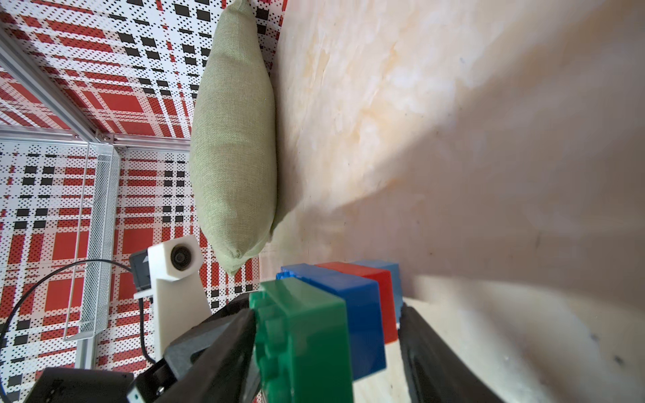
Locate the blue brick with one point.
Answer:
[361, 314]

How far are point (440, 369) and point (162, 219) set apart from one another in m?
0.842

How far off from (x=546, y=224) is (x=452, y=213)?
34 millimetres

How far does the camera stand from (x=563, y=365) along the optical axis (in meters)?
0.072

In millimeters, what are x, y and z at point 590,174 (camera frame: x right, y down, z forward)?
(79, -6, 67)

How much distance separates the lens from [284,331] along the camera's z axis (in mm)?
68

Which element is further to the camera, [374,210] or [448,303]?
[374,210]

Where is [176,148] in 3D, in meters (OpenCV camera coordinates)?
(-0.498, -0.155, 0.755)

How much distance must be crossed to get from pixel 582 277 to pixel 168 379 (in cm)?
23.0

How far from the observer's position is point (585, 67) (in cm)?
6.7

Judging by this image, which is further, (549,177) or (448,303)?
(448,303)

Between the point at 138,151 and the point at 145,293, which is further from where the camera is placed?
the point at 138,151

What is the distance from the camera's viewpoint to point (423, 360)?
74 millimetres

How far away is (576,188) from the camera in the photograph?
69mm

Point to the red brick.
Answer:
[383, 300]

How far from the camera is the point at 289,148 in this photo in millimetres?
370

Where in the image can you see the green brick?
(303, 342)

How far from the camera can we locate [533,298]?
0.260 ft

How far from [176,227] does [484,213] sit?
830 millimetres

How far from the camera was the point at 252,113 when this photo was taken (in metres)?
0.371
